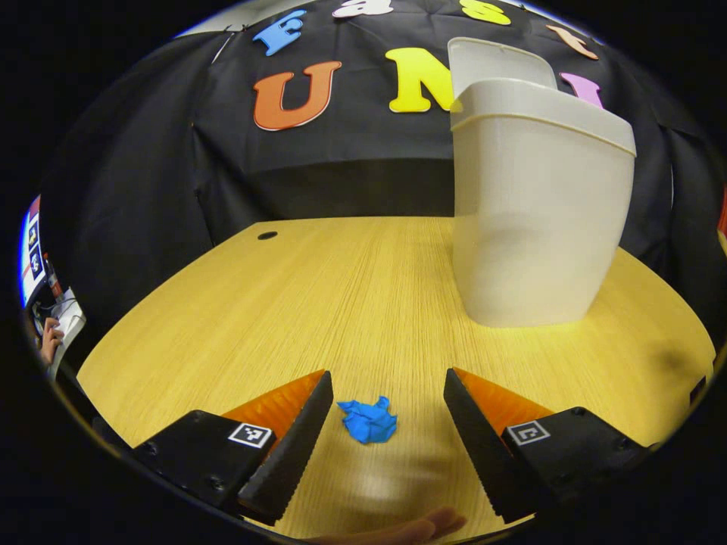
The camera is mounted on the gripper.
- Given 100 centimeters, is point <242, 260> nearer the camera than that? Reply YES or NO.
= YES
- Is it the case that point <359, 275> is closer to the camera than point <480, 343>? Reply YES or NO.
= NO
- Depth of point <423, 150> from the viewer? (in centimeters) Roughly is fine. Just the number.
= 52
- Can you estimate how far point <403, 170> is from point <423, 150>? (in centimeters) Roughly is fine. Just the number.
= 8
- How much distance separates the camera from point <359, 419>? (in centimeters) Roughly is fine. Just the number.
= 15
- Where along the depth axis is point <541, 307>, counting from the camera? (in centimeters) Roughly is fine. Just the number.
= 20
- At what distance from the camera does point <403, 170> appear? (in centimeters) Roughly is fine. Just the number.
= 56
